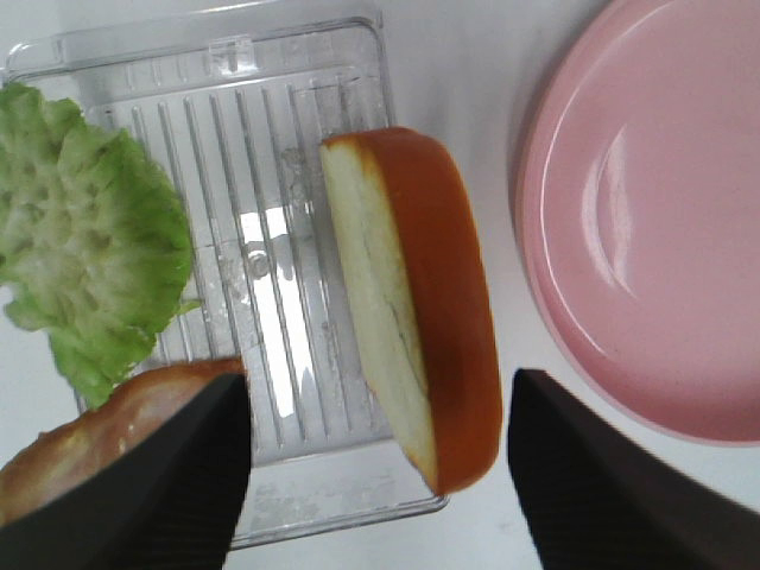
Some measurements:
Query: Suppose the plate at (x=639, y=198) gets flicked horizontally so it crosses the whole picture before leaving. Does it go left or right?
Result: Left.
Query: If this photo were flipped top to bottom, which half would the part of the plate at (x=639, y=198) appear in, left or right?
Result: Right.
